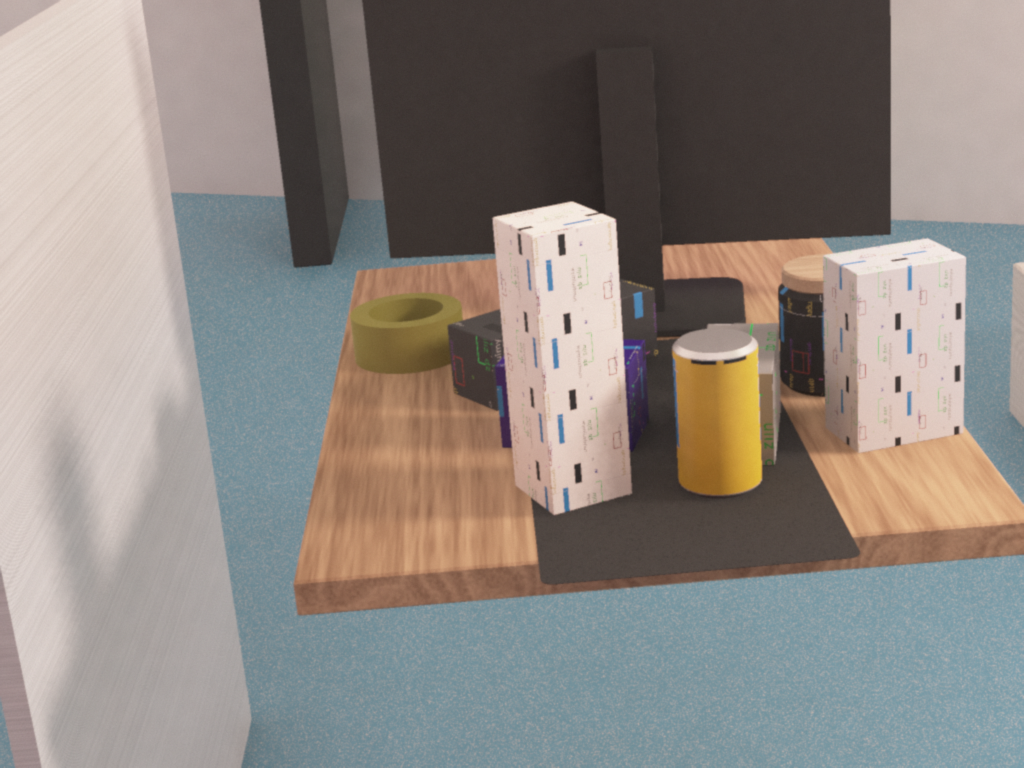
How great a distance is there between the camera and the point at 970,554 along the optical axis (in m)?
1.261

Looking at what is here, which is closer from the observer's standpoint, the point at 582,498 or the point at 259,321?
the point at 582,498

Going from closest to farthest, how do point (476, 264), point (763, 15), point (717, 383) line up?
point (717, 383)
point (763, 15)
point (476, 264)

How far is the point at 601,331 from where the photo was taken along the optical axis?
4.247ft

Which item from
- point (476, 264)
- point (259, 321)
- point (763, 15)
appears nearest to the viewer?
point (763, 15)

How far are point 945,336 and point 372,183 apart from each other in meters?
3.615

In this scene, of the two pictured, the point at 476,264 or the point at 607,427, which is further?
the point at 476,264

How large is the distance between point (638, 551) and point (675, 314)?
0.526m

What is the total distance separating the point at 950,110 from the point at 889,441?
2.901 meters

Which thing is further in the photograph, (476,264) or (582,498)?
(476,264)

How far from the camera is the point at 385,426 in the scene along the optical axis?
5.032 ft

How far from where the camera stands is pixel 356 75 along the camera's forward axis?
15.642 feet

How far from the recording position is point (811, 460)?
4.544ft

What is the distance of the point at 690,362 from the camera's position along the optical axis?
129.4cm

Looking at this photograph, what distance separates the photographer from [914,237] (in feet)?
13.441

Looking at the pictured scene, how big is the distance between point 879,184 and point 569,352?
0.558 m

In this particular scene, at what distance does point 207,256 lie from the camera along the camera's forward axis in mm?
4450

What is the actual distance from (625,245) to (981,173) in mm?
2640

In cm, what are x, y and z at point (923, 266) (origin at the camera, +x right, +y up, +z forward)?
(33.0, 9.4, 135.1)

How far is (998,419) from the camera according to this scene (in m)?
2.995

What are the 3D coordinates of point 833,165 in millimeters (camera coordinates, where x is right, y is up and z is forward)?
(324, 220, 1701)

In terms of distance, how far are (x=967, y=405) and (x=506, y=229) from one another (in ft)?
6.475

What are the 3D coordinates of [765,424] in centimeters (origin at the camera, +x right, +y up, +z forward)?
(20.6, -3.3, 136.9)
